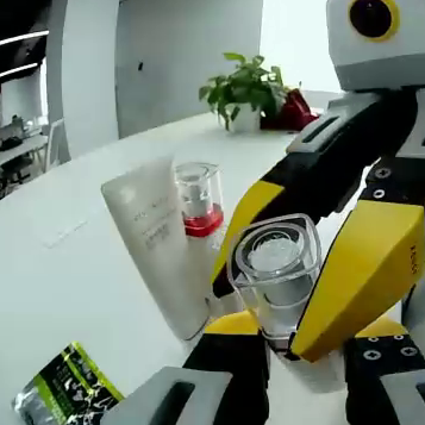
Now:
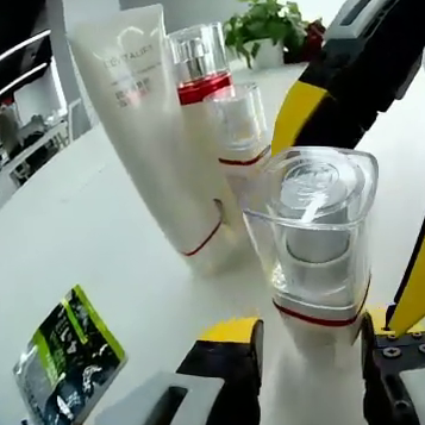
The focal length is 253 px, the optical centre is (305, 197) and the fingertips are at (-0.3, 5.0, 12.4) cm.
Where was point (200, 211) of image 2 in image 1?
[190, 297]
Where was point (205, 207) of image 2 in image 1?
[194, 296]
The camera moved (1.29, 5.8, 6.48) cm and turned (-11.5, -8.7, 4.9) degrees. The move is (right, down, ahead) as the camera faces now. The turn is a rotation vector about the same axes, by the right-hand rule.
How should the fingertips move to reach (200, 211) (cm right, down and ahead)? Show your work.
In image 1: (190, 297)
Lens distortion: too large to triangulate
Estimated depth ~ 15.3 cm
Right of the camera ~ -6.7 cm
Down from the camera ~ 0.9 cm
Offset = (right, down, depth) - fingertips = (-6.7, 0.9, 15.3) - (-0.3, 5.0, 12.4) = (-6.4, -4.1, 2.9) cm
Would the fingertips close on that exact spot? no
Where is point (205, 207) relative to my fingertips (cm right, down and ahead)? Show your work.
In image 1: (194, 296)
Lens distortion: too large to triangulate
Estimated depth ~ 15.6 cm
Right of the camera ~ -6.5 cm
Down from the camera ~ 0.6 cm
Offset = (right, down, depth) - fingertips = (-6.5, 0.6, 15.6) - (-0.3, 5.0, 12.4) = (-6.2, -4.4, 3.2) cm
Would the fingertips close on that exact spot? no
